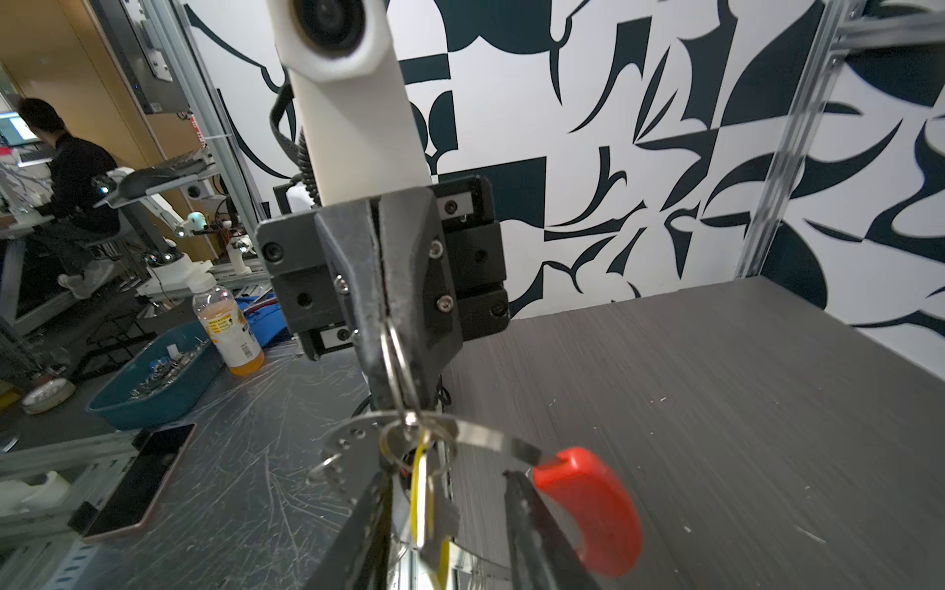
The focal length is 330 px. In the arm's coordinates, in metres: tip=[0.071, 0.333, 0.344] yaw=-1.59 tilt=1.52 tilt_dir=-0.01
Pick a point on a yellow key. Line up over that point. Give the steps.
Yellow key: at (425, 500)
Going straight down, the gripper lands at: (447, 487)
Error right in the picture ≈ -0.003 m
Error up in the picture ≈ -0.015 m
Picture right, in the arm's axes = (cos(yaw), sin(yaw)) = (cos(-1.59), sin(-1.59)) = (-0.019, -1.000)
Picture up, in the arm's axes = (-sin(yaw), cos(yaw)) = (1.000, -0.019)
Move = error right * picture right + error up * picture up = -0.003 * (-0.019, -1.000) + (-0.015) * (1.000, -0.019) = (-0.015, 0.003) m
New position = tip + move = (0.071, 0.333) + (-0.015, 0.003) = (0.056, 0.336) m
Length of the move = sqrt((-0.015)^2 + 0.003^2) = 0.015 m
Lined up before the move (within 0.02 m)? 0.015 < 0.02, so yes
